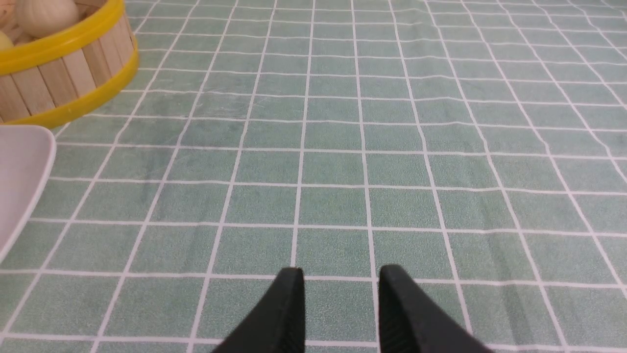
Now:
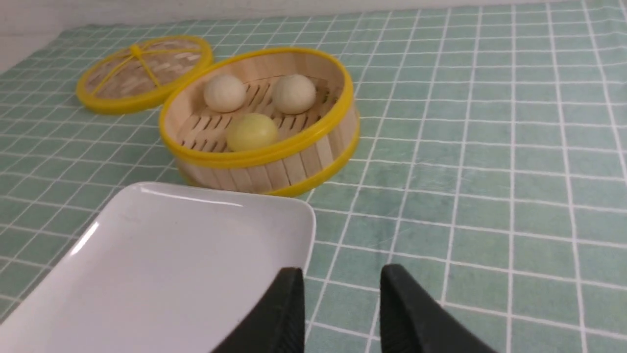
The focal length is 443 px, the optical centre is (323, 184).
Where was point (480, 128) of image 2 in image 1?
[276, 60]
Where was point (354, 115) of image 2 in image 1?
[128, 39]
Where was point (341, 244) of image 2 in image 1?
[96, 178]
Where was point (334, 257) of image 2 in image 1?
[85, 193]
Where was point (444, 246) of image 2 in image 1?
[228, 169]
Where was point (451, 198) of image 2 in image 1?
[241, 123]
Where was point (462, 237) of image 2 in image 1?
[249, 159]
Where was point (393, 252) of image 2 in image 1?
[165, 180]
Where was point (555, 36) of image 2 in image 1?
out of view
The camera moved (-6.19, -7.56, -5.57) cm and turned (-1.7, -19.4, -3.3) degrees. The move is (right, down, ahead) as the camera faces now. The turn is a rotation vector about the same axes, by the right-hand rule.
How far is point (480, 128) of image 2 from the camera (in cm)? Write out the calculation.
Match in image 1: (276, 60)
Lens distortion: small
Without the rotation = (276, 60) rotated by (1.7, 19.4, 3.3) degrees = (436, 44)
Parallax in y = 44 - 128 = -84 px
Pixels from centre = 44 - 184 = -140 px
Depth = (focal length * move down - pixels from centre * move ahead) / parallax = (443 * (-7.56) - (-140) * (-5.57)) / (-84) = (-3349.08 - 779.8) / (-84) = -4128.88 / (-84) = 49.2 cm
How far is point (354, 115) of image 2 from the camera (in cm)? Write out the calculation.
Match in image 1: (128, 39)
Lens distortion: small
Without the rotation = (128, 39) rotated by (1.7, 19.4, 3.3) degrees = (296, 30)
Parallax in y = 30 - 115 = -85 px
Pixels from centre = 30 - 184 = -154 px
Depth = (focal length * move down - pixels from centre * move ahead) / parallax = (443 * (-7.56) - (-154) * (-5.57)) / (-85) = (-3349.08 - 857.78) / (-85) = -4206.86 / (-85) = 49.5 cm
